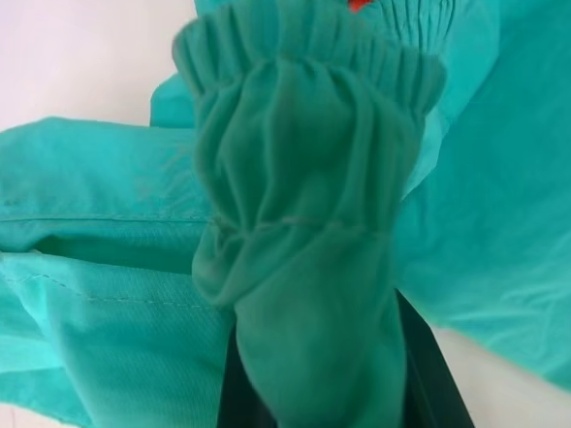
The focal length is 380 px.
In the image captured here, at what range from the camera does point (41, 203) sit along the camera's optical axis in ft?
0.33

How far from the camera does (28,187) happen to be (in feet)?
0.33

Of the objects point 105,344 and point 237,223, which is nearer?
point 237,223

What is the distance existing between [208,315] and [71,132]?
71 mm

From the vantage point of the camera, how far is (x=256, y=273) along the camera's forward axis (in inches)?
2.38

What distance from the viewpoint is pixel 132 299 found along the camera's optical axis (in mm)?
90

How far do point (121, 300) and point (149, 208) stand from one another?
2.3cm

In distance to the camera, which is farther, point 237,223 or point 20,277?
point 20,277

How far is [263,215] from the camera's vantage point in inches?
2.41

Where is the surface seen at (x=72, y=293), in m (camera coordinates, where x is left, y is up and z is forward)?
(0.053, -0.020, 0.094)

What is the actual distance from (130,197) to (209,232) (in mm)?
40

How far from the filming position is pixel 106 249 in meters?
0.10

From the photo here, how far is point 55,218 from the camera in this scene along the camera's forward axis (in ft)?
0.32

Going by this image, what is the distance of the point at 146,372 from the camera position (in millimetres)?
88

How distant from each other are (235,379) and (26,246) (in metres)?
0.07

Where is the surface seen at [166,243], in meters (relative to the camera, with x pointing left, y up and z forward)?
(0.029, -0.007, 0.093)

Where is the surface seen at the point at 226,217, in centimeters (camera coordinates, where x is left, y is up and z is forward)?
(1.0, -0.1, 6.5)

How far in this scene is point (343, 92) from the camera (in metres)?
0.06

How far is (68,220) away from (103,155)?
20mm

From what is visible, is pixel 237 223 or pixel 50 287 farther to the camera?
pixel 50 287
